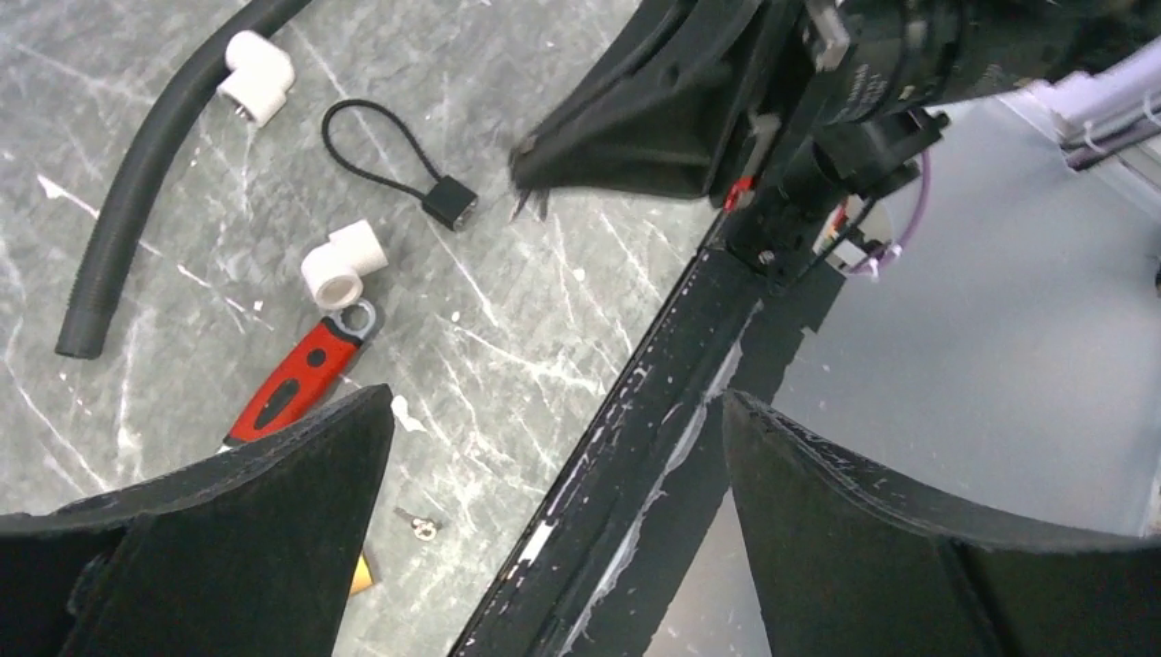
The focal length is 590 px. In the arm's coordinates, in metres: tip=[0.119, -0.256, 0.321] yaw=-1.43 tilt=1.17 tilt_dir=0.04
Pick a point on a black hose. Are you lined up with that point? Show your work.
Black hose: at (171, 117)
Going straight down, the gripper lands at: (473, 460)
Offset right in the picture ~ -0.234 m
Offset up in the picture ~ 0.236 m
Picture right, in the arm's axes = (cos(yaw), sin(yaw)) = (cos(-1.43), sin(-1.43)) = (0.140, -0.990)
Picture up, in the arm's axes = (-sin(yaw), cos(yaw)) = (0.990, 0.140)
Move = offset right * picture right + offset up * picture up = -0.234 * (0.140, -0.990) + 0.236 * (0.990, 0.140) = (0.201, 0.265) m
Goal = tip + move = (0.119, -0.256) + (0.201, 0.265) = (0.320, 0.009) m
Distance to move = sqrt(0.201**2 + 0.265**2) = 0.333 m
Lined up (within 0.02 m)? 0.333 >= 0.02, so no
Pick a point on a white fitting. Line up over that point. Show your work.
White fitting: at (259, 81)
Going straight down, the gripper lands at: (473, 460)
Offset right in the picture ~ -0.176 m
Offset up in the picture ~ 0.266 m
Picture right, in the arm's axes = (cos(yaw), sin(yaw)) = (cos(-1.43), sin(-1.43)) = (0.140, -0.990)
Picture up, in the arm's axes = (-sin(yaw), cos(yaw)) = (0.990, 0.140)
Move = offset right * picture right + offset up * picture up = -0.176 * (0.140, -0.990) + 0.266 * (0.990, 0.140) = (0.239, 0.211) m
Goal = tip + move = (0.119, -0.256) + (0.239, 0.211) = (0.358, -0.045) m
Distance to move = sqrt(0.239**2 + 0.211**2) = 0.319 m
Lined up before moving (within 0.02 m)? 0.319 >= 0.02, so no
